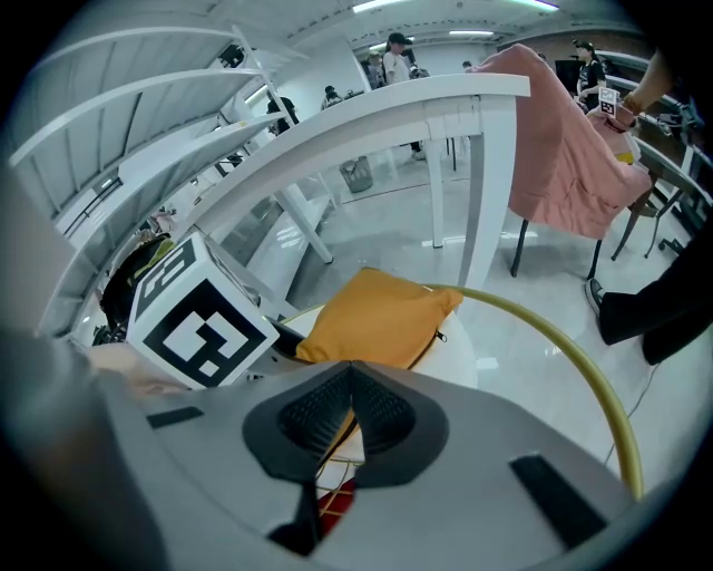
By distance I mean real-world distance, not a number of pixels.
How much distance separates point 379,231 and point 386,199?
1.553 feet

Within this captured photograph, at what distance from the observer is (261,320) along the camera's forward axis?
0.091 metres

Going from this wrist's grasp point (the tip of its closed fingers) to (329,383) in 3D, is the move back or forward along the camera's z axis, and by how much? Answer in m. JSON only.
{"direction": "back", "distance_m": 0.027}

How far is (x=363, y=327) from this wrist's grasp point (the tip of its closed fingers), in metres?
0.083

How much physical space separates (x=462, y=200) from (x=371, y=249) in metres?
0.819

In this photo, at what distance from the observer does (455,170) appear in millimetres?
1375

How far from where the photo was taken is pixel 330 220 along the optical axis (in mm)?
1563

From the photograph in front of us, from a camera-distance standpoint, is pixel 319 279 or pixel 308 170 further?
pixel 319 279

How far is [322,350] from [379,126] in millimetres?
279

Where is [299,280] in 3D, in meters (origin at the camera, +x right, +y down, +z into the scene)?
(-0.423, -0.010, 1.206)

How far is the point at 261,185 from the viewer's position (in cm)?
24.0

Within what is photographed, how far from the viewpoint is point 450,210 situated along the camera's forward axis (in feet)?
3.507

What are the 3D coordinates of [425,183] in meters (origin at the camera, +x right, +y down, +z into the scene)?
(0.645, -0.925, 1.388)

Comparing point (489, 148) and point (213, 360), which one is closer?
point (213, 360)

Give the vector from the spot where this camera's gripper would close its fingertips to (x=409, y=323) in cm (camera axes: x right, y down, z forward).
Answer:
(6.7, -0.6, 7.5)

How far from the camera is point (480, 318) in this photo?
2.024ft

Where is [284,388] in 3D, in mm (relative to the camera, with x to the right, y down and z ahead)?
(-32, 48, 65)

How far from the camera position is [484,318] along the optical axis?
610 millimetres

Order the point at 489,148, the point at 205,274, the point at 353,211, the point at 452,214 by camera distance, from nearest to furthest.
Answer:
the point at 205,274, the point at 489,148, the point at 452,214, the point at 353,211

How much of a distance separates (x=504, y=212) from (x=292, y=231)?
1502 millimetres

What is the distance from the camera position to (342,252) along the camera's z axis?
1.212 meters

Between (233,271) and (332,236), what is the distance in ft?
3.160

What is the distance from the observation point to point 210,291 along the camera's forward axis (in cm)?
6.9

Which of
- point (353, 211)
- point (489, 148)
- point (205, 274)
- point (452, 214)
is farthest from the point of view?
point (353, 211)

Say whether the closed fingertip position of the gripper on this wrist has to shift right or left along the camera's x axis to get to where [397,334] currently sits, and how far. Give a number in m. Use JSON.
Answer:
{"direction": "right", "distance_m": 0.052}

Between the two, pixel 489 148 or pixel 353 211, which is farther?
pixel 353 211

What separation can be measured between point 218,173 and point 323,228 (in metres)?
3.234
